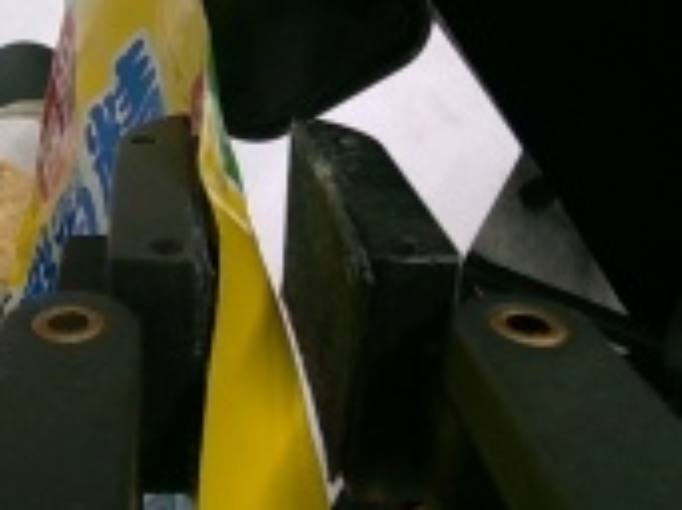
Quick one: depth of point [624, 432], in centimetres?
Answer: ~6.9 centimetres
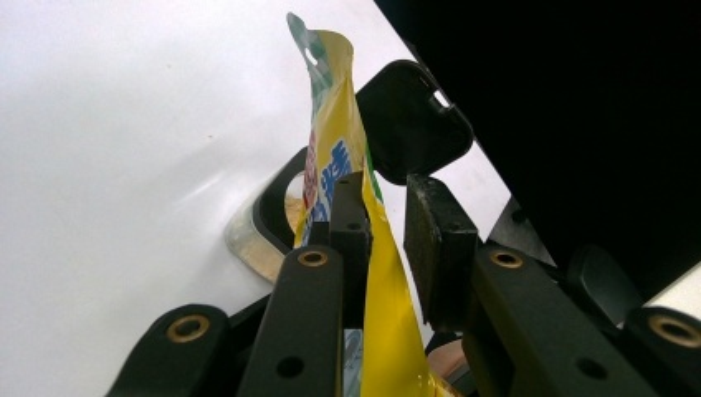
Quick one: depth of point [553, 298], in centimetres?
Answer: ~6.3 centimetres
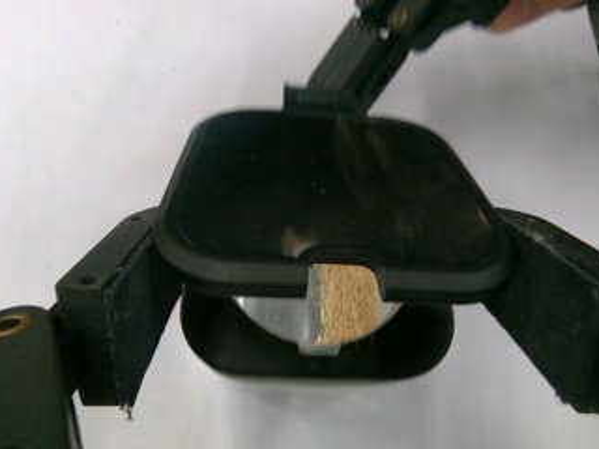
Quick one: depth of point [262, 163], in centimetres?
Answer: ~9.3 centimetres
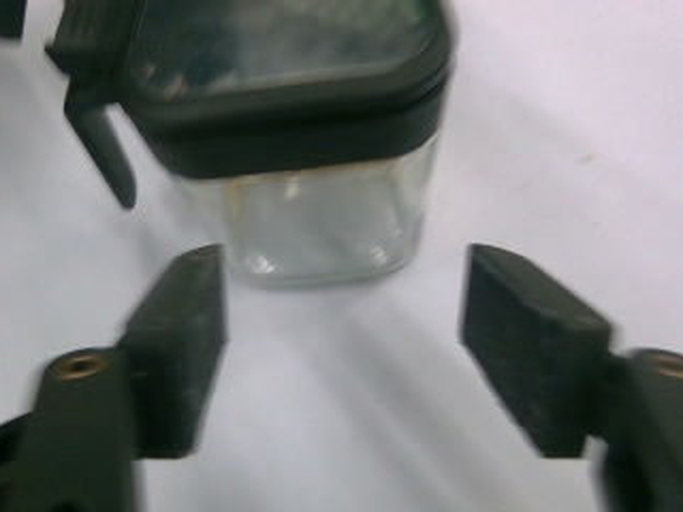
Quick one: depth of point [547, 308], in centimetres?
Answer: ~7.8 centimetres
